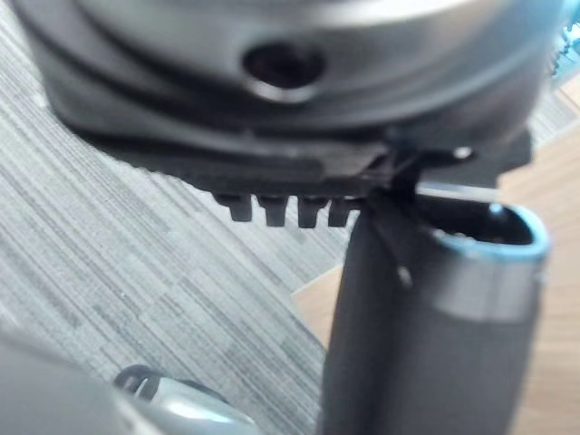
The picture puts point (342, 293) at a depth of 7 centimeters.
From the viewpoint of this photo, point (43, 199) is 48 centimeters away.
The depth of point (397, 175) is 6 centimeters.
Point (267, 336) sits 55 centimeters from the camera.
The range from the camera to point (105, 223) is 51 centimeters.
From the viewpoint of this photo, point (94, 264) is 48 centimeters away.
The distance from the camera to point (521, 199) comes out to 18 centimeters.
